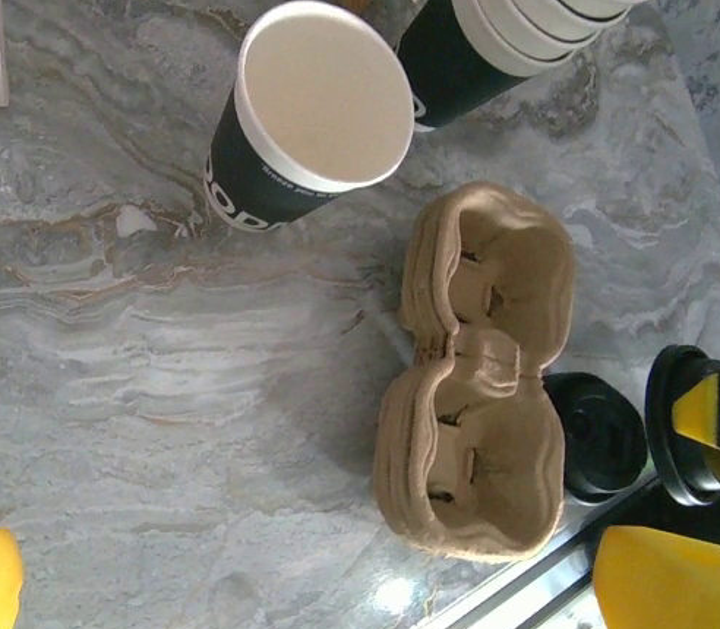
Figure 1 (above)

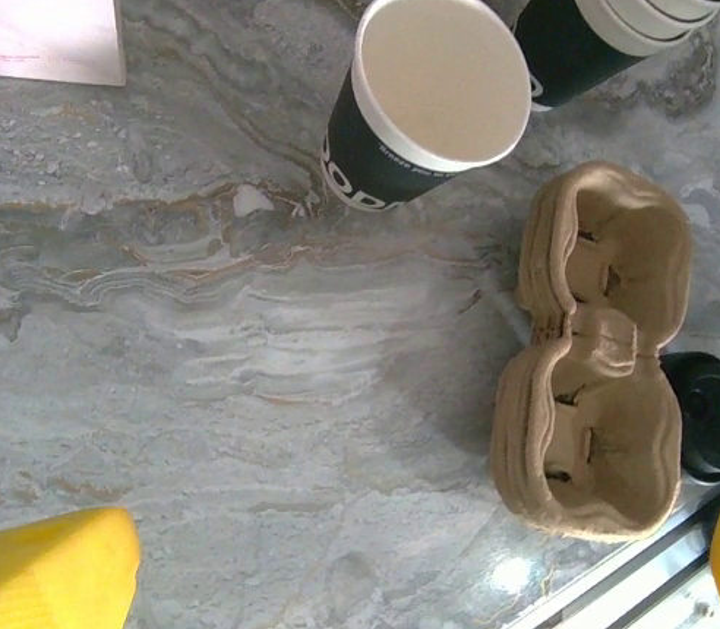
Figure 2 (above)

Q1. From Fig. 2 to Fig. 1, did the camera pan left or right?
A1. right

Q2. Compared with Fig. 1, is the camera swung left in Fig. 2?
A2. yes

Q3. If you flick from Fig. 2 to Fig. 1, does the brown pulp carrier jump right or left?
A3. left

